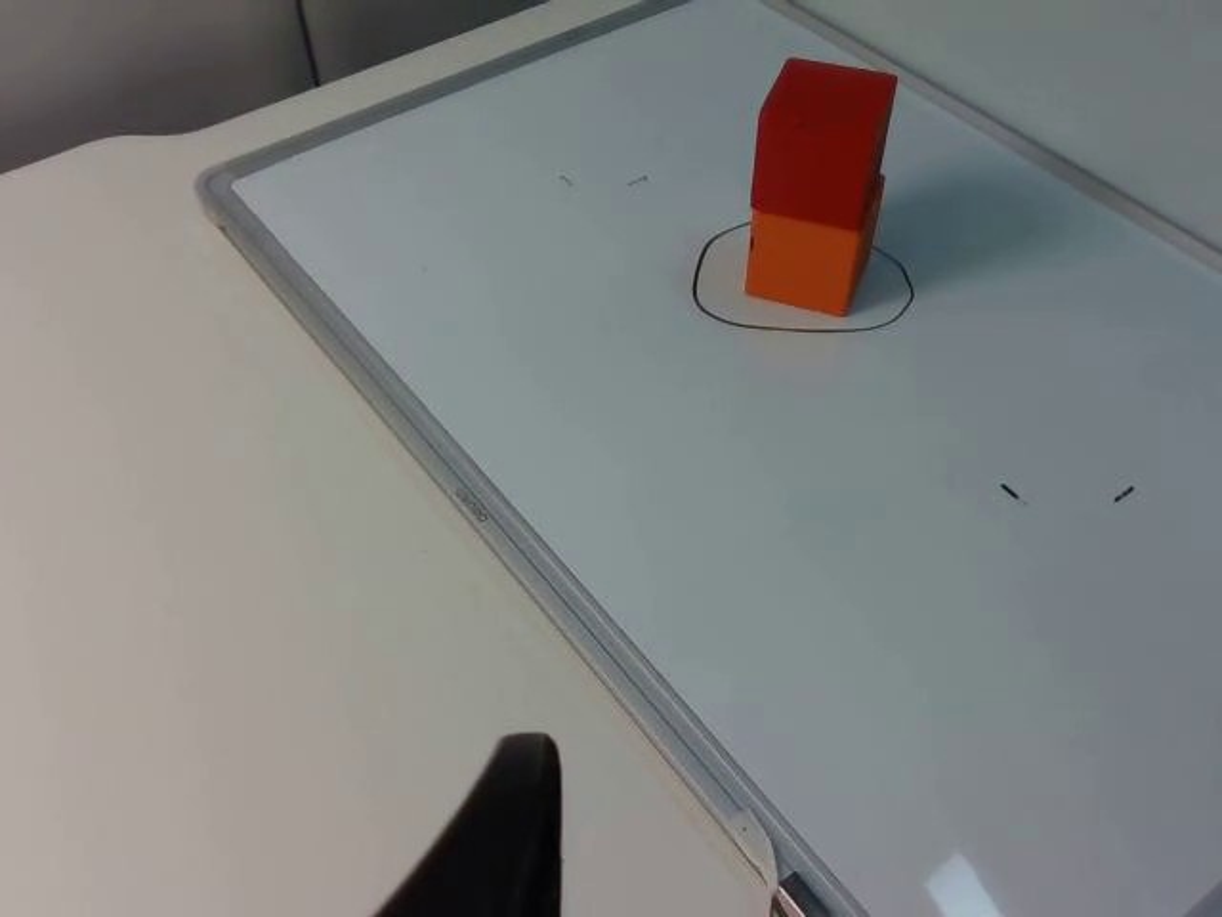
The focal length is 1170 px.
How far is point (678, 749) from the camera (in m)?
0.422
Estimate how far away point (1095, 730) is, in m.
0.421
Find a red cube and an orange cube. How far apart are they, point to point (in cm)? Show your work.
Red cube: pixel (821, 130), depth: about 49.8 cm
Orange cube: pixel (812, 258), depth: about 54.5 cm
Offset across the image: about 4.5 cm
Depth offset = 54.5 - 49.8 = 4.7 cm
Total distance = sqrt(offset across the image^2 + depth offset^2) = sqrt(4.5^2 + 4.7^2) = 6.5 cm
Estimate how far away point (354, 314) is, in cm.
57.9
